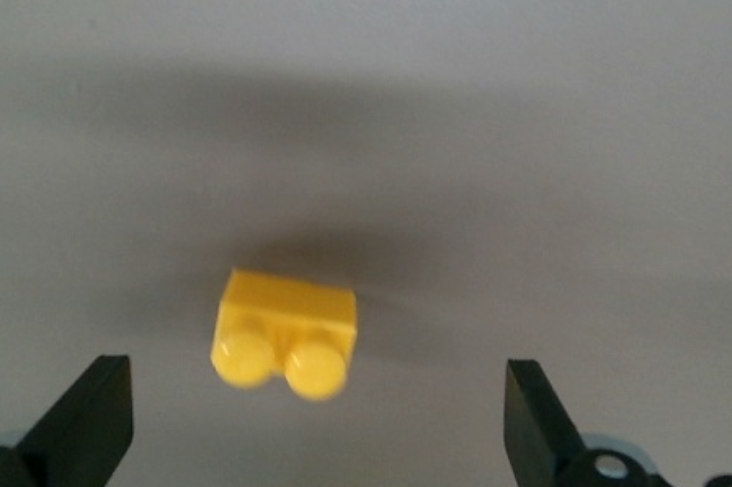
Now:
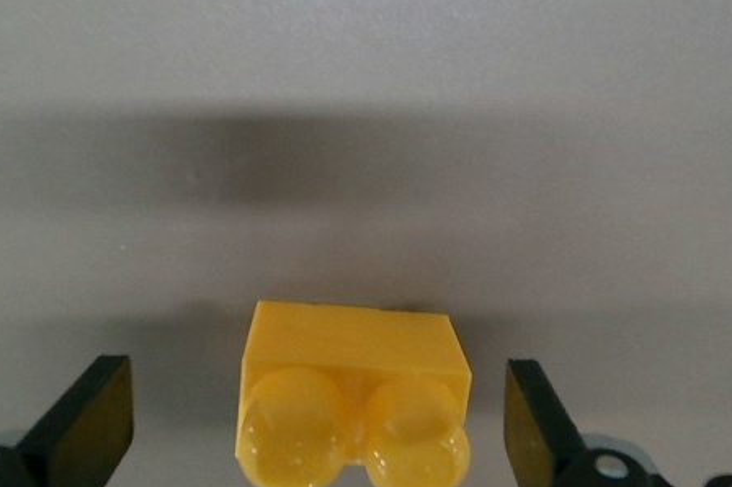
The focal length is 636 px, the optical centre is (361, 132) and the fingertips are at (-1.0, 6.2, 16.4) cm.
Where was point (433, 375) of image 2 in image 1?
[336, 327]
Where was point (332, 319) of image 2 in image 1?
[281, 289]
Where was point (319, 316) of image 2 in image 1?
[273, 286]
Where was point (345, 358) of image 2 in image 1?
[285, 313]
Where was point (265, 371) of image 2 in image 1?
[235, 314]
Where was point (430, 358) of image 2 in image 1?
[337, 317]
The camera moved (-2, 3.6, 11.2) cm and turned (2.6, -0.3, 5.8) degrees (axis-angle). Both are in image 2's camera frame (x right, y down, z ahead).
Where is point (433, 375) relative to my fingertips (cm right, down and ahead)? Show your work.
Same point in image 1: (336, 327)
Lens distortion: small
Without the rotation = (336, 327) rotated by (-2.6, 0.3, -5.8) degrees = (361, 360)
Disparity in x = 361 − 433 = -72 px
Pixels from centre = 361 − 361 = 0 px
Depth = (focal length × move right − pixels from centre × move ahead) / disparity = (636 × (-2) − 0 × 11.2) / (-72) = (-1272 − 0) / (-72) = -1272 / (-72) = 17.7 cm
Right of the camera = (x − centre x) × depth / focal length = (433 − 361) × 17.7 / 636 = 2.0 cm
Down from the camera = (y − centre y) × depth / focal length = (375 − 132) × 17.7 / 636 = 6.8 cm
Offset = (right, down, depth) − fingertips = (2.0, 6.8, 17.7) − (-1.0, 6.2, 16.4) = (3.0, 0.6, 1.3) cm
Would the fingertips close on that exact spot? maybe
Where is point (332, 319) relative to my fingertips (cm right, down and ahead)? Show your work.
Same point in image 1: (281, 289)
Lens distortion: small
Without the rotation = (281, 289) rotated by (-2.6, 0.3, -5.8) degrees = (301, 327)
Disparity in x = 301 − 332 = -31 px
Pixels from centre = 301 − 361 = -60 px
Depth = (focal length × move right − pixels from centre × move ahead) / disparity = (636 × (-2) − (-60) × 11.2) / (-31) = (-1272 − (-672)) / (-31) = -600 / (-31) = 19.4 cm
Right of the camera = (x − centre x) × depth / focal length = (332 − 361) × 19.4 / 636 = -0.9 cm
Down from the camera = (y − centre y) × depth / focal length = (319 − 132) × 19.4 / 636 = 5.7 cm
Offset = (right, down, depth) − fingertips = (-0.9, 5.7, 19.4) − (-1.0, 6.2, 16.4) = (0.1, -0.5, 3.0) cm
Would the fingertips close on that exact spot? no
